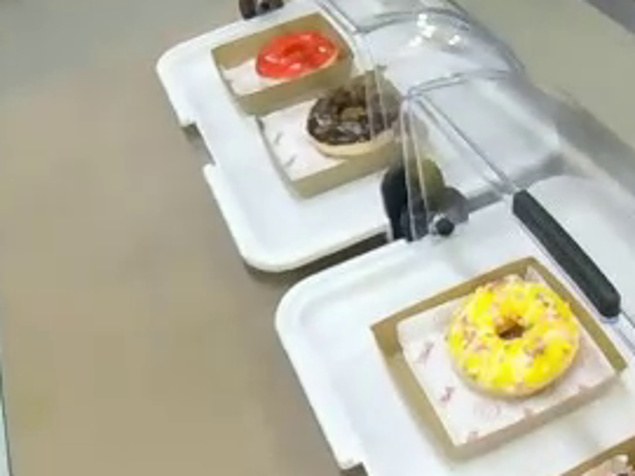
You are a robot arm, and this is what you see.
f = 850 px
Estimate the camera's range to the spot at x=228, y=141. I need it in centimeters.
Approximately 88.9 centimeters

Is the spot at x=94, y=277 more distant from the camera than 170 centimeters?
No

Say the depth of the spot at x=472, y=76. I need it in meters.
Approximately 0.581 meters

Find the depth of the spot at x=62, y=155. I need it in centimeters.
Approximately 96.4 centimeters

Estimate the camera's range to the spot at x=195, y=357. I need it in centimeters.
Approximately 69.4 centimeters

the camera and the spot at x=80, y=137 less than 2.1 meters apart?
Yes

